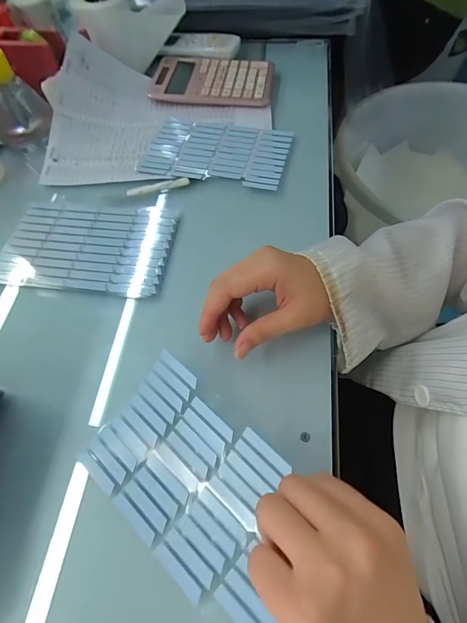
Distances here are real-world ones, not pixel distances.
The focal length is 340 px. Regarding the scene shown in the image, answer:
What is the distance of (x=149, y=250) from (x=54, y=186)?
173 millimetres

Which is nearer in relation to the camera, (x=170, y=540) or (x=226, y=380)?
(x=170, y=540)

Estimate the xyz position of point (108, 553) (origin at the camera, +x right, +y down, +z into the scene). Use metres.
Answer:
(-0.095, 0.184, 0.256)

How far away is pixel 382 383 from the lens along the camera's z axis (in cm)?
33.4

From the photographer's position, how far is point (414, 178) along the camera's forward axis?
0.969 metres

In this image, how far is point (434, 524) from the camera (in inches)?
10.56

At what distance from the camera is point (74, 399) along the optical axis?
1.116ft

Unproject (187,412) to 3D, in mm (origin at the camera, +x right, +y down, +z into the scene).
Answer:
(-36, 79, 264)

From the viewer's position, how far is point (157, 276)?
1.144 feet

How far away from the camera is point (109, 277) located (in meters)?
0.351

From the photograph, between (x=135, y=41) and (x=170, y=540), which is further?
(x=135, y=41)

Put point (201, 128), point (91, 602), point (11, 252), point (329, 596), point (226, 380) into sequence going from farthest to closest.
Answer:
point (201, 128) > point (11, 252) > point (226, 380) > point (91, 602) > point (329, 596)

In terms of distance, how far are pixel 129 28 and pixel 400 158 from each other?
76.0 cm

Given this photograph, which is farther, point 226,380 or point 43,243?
point 43,243

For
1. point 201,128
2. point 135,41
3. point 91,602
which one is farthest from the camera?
point 135,41

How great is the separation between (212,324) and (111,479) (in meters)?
0.144

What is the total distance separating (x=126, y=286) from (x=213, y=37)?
44.1 cm

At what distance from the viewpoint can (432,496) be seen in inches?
10.82

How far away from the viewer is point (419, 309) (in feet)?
1.039

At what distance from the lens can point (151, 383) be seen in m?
0.281

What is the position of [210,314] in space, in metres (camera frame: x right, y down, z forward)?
(-0.019, 0.002, 0.274)

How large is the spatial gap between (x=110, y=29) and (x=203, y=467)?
2.021ft

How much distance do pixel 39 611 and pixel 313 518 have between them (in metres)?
0.218
